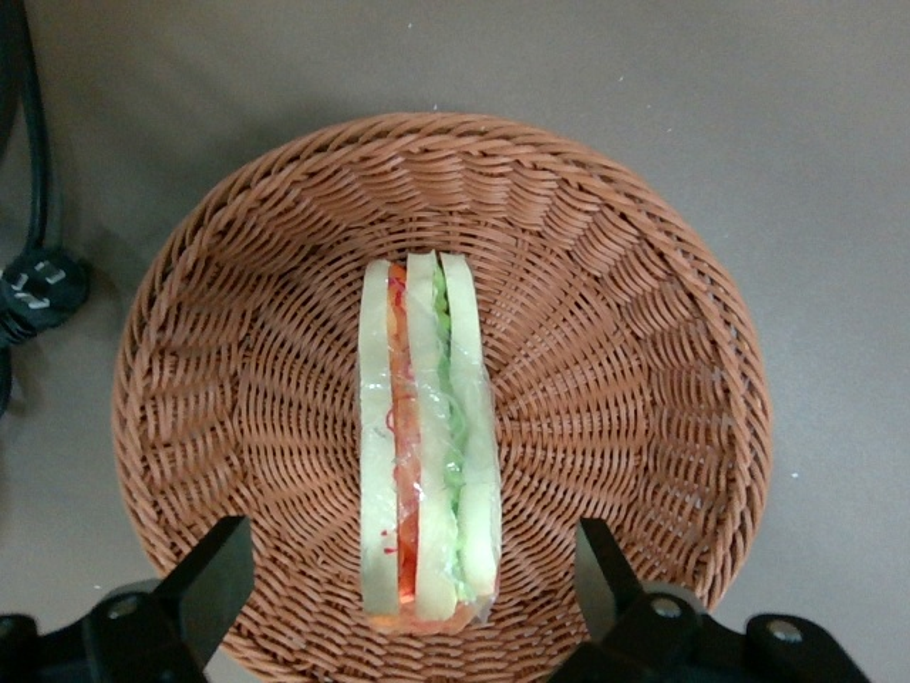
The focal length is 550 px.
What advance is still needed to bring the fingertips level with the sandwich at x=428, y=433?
In the pointing direction, the distance still to close between the jaws and the sandwich at x=428, y=433 is 4.1 cm.
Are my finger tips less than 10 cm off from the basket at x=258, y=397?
No.
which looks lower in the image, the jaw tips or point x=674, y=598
In the image, point x=674, y=598 appears lower than the jaw tips.
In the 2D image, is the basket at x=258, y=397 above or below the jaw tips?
The basket at x=258, y=397 appears above the jaw tips in the 2D image.
